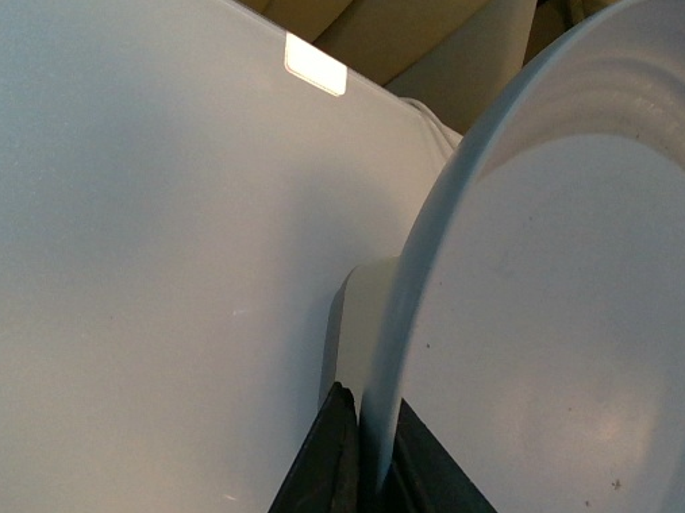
Find the distance between point (223,404) and the camera. [cm] Around 41.0 cm.
Tell me whether point (342,211) is closer to the camera than point (564,96). No.
Checking: how far is point (564,130) from my camera right now? [cm] Around 13.4 cm.
What's the camera's distance to point (349,8)? [cm] Around 72.9 cm.
Camera distance of point (445,47)? [cm] Around 74.9 cm.
Can you tell how far point (65,358) is from the camera? [cm] Around 34.6 cm.
